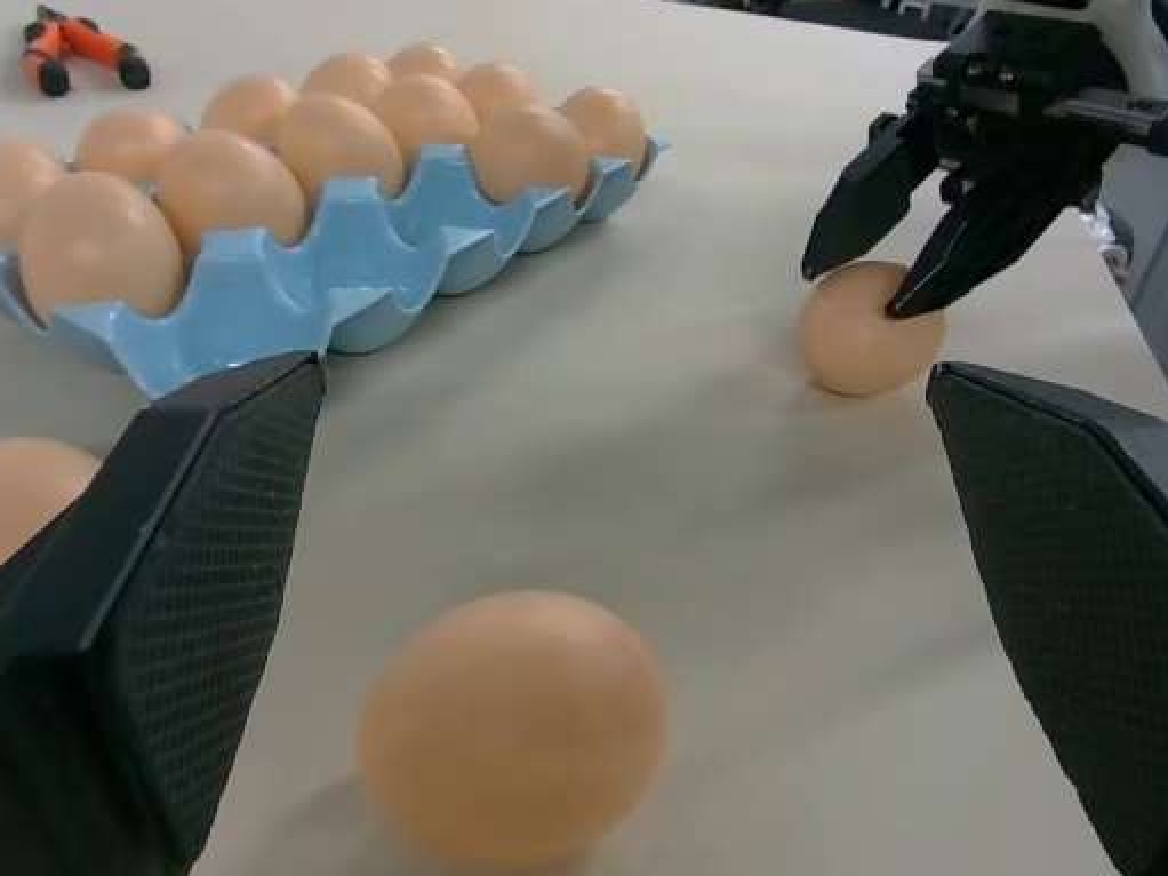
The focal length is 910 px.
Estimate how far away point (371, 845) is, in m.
0.149
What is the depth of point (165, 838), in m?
0.065
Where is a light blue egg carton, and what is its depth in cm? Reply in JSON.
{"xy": [346, 291], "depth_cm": 25.5}
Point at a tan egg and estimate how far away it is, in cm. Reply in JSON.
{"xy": [513, 728], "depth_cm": 13.4}
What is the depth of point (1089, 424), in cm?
7.5
